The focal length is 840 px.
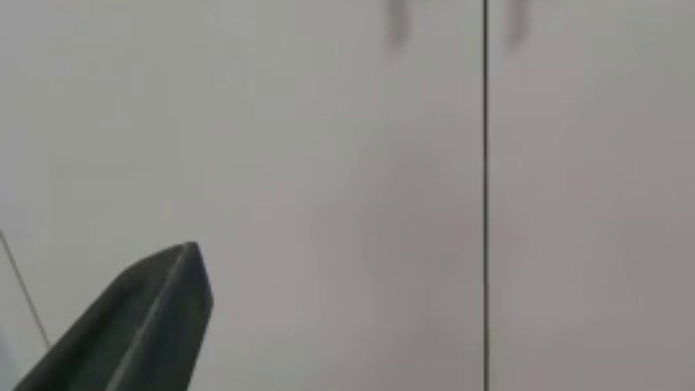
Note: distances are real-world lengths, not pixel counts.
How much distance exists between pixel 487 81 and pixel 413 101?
0.184 feet

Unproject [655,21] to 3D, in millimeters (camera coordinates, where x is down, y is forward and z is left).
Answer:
(-118, 567, -209)

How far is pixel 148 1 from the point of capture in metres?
0.61

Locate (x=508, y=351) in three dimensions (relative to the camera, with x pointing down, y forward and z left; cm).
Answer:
(14.1, 75.2, -14.8)

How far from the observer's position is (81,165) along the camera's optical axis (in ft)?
2.28

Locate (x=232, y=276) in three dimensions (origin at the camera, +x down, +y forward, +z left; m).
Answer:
(0.070, 0.738, 0.096)

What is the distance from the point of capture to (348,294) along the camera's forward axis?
2.413ft

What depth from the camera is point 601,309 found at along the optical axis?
0.71 meters

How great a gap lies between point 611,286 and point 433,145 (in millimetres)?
203

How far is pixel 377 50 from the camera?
60.7 centimetres

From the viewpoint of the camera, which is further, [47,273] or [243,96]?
[47,273]

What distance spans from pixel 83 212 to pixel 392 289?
25.9cm

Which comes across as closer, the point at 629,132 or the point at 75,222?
the point at 629,132

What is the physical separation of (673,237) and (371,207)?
0.805ft

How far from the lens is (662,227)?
656mm

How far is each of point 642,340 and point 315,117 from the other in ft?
1.16

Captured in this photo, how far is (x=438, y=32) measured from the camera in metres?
0.59

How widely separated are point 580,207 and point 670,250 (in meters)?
0.09

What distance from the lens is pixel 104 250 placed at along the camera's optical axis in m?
0.74

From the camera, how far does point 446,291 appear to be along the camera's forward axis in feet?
2.36

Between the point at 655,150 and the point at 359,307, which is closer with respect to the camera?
the point at 655,150
